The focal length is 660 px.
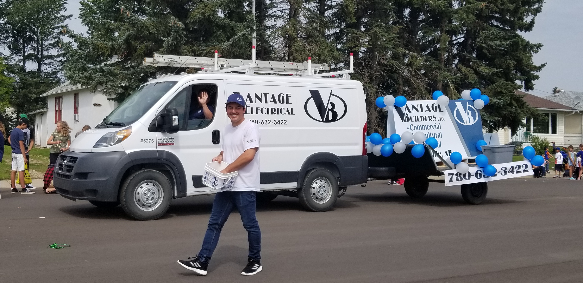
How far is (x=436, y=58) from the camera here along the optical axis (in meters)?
35.7

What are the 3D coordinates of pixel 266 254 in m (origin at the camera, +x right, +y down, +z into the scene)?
(-0.30, 1.34, 7.83)

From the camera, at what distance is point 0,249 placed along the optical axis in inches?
305

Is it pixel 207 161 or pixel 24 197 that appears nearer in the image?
pixel 207 161

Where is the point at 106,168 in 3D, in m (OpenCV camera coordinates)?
(-2.75, 0.41, 9.81)

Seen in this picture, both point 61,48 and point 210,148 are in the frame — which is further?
point 61,48

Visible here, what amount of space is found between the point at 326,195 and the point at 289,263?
4.56m

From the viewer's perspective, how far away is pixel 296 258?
7.59 meters

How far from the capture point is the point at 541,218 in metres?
11.7

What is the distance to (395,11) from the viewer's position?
3336 centimetres

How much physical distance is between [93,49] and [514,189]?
15.1 metres

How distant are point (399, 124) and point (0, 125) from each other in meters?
8.15

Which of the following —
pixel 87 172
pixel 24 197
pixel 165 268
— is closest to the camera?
pixel 165 268

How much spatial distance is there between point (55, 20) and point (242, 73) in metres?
47.0

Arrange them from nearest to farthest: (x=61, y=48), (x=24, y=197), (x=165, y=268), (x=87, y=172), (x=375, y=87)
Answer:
1. (x=165, y=268)
2. (x=87, y=172)
3. (x=24, y=197)
4. (x=61, y=48)
5. (x=375, y=87)

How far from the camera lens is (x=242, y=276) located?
6649 millimetres

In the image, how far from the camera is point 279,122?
11.3m

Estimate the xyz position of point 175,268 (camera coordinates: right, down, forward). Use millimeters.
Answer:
(-1223, 1334, 6937)

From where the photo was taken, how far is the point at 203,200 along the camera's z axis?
1326 cm

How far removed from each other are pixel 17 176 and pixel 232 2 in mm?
10041

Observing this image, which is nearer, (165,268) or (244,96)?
(165,268)

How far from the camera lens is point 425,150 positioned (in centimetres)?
1284

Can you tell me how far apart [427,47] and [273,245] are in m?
28.4
